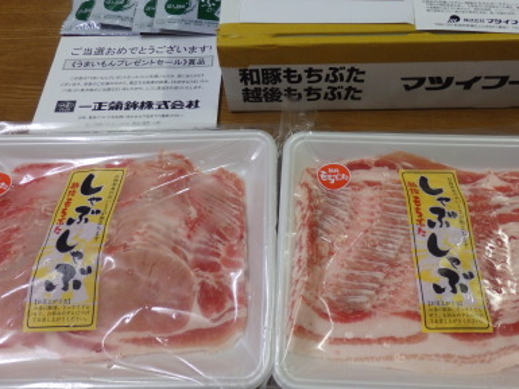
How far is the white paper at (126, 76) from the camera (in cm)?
49.9
